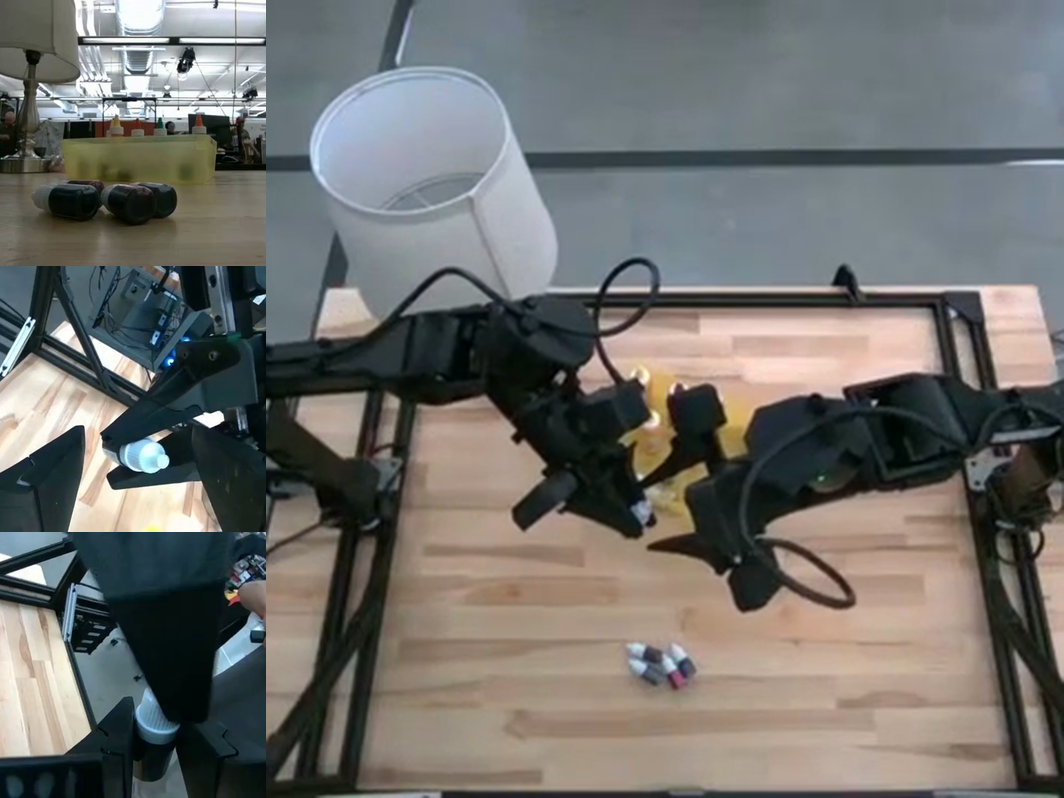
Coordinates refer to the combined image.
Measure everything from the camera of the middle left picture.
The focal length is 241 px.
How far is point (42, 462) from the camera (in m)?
0.071
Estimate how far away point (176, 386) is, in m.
0.133
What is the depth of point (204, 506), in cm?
58.4
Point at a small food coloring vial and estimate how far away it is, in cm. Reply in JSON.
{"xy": [141, 457], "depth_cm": 11.1}
